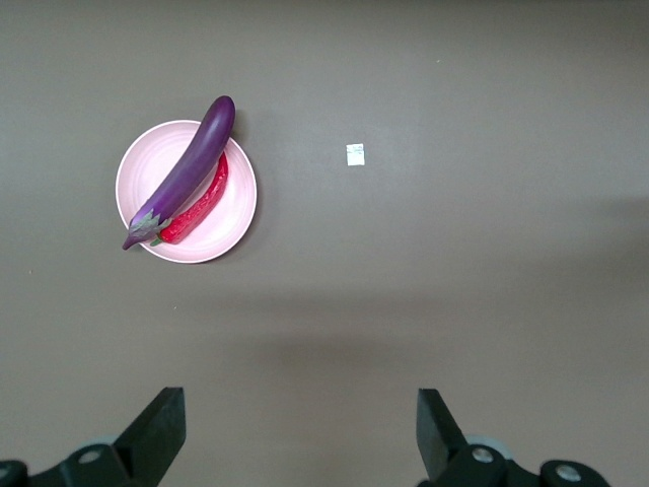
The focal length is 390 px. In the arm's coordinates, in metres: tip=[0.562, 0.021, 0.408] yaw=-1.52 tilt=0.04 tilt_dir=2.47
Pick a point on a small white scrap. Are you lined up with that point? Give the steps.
Small white scrap: at (355, 154)
Where the gripper would land: (327, 257)
Offset right in the picture ≈ 0.042 m
Offset up in the picture ≈ 0.149 m
Picture right, in the arm's axes = (cos(yaw), sin(yaw)) = (cos(-1.52), sin(-1.52)) = (0.051, -0.999)
Picture up, in the arm's axes = (-sin(yaw), cos(yaw)) = (0.999, 0.051)
Move = offset right · picture right + offset up · picture up = 0.042 · (0.051, -0.999) + 0.149 · (0.999, 0.051) = (0.151, -0.034) m
Goal = tip + move = (0.562, 0.021) + (0.151, -0.034) = (0.713, -0.013) m
Distance to move = √(0.151² + (-0.034)²) = 0.155 m
Lined up (within 0.02 m)? 0.155 ≥ 0.02, so no
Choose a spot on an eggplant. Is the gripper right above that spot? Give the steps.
Eggplant: at (184, 170)
Where the gripper would land: (327, 257)
Offset right in the picture ≈ -0.184 m
Offset up in the picture ≈ 0.125 m
Picture right, in the arm's axes = (cos(yaw), sin(yaw)) = (cos(-1.52), sin(-1.52)) = (0.051, -0.999)
Picture up, in the arm's axes = (-sin(yaw), cos(yaw)) = (0.999, 0.051)
Move = offset right · picture right + offset up · picture up = -0.184 · (0.051, -0.999) + 0.125 · (0.999, 0.051) = (0.115, 0.190) m
Goal = tip + move = (0.562, 0.021) + (0.115, 0.190) = (0.677, 0.211) m
Distance to move = √(0.115² + 0.190²) = 0.222 m
Lined up (within 0.02 m)? 0.222 ≥ 0.02, so no
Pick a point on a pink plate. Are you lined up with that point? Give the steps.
Pink plate: at (228, 228)
Where the gripper would land: (327, 257)
Offset right in the picture ≈ -0.143 m
Offset up in the picture ≈ 0.045 m
Picture right, in the arm's axes = (cos(yaw), sin(yaw)) = (cos(-1.52), sin(-1.52)) = (0.051, -0.999)
Picture up, in the arm's axes = (-sin(yaw), cos(yaw)) = (0.999, 0.051)
Move = offset right · picture right + offset up · picture up = -0.143 · (0.051, -0.999) + 0.045 · (0.999, 0.051) = (0.038, 0.145) m
Goal = tip + move = (0.562, 0.021) + (0.038, 0.145) = (0.600, 0.166) m
Distance to move = √(0.038² + 0.145²) = 0.150 m
Lined up (within 0.02 m)? 0.150 ≥ 0.02, so no
